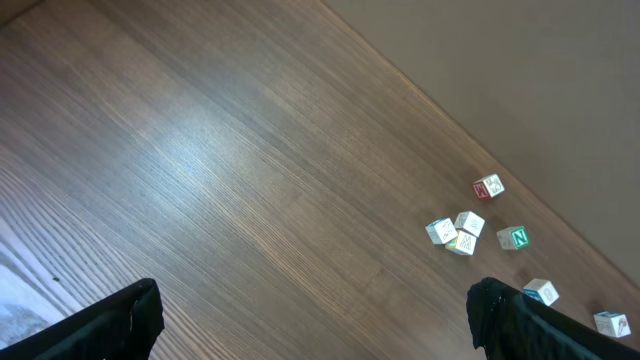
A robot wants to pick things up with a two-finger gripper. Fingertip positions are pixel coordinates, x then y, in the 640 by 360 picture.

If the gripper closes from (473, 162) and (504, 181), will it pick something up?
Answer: No

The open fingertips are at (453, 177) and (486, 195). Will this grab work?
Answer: No

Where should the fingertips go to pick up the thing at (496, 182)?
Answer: [[475, 173], [492, 203]]

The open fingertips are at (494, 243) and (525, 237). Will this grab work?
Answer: Yes

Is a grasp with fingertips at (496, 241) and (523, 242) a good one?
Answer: Yes

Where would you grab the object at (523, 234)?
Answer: [[503, 223], [513, 252]]

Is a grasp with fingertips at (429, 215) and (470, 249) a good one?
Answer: Yes

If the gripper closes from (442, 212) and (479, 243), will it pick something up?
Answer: Yes

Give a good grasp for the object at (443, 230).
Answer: [[442, 250], [461, 208]]

